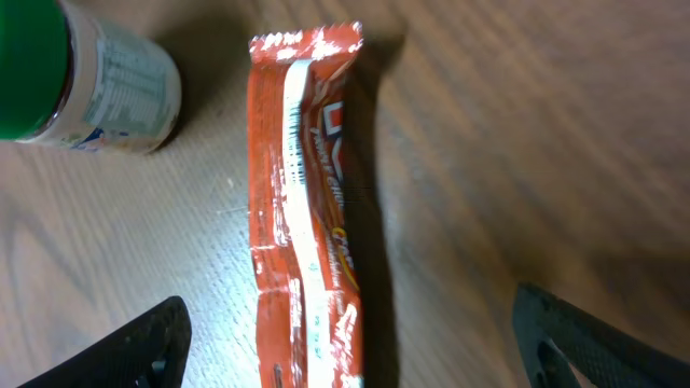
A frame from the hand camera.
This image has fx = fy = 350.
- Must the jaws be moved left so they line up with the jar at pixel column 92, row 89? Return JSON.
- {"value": true}
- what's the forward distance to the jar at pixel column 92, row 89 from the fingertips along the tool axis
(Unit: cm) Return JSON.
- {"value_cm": 7.8}
